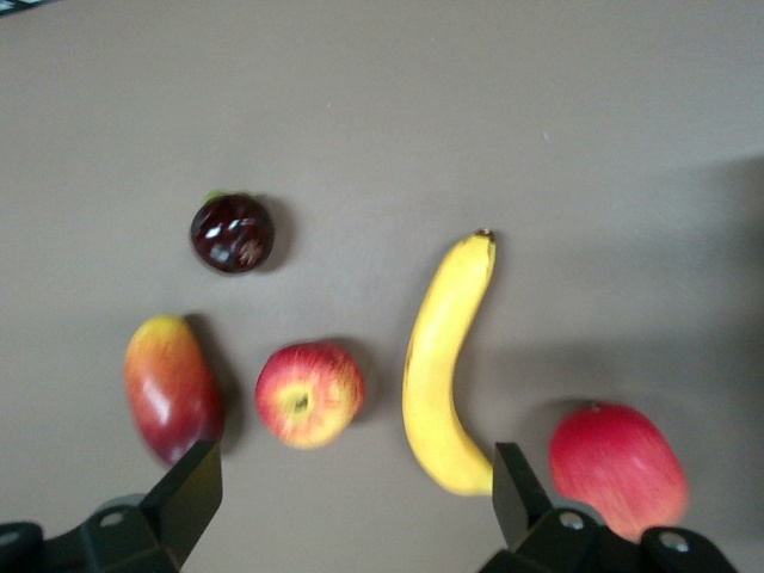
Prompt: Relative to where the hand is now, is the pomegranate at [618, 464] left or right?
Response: Right

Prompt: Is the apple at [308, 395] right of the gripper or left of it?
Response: Left

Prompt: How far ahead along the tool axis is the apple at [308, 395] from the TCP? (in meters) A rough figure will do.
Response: 0.14 meters

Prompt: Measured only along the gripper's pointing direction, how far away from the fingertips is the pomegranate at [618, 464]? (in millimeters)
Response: 95 millimeters

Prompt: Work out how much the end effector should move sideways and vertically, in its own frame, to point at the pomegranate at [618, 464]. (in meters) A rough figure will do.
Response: Right: 0.14 meters, down: 0.05 meters

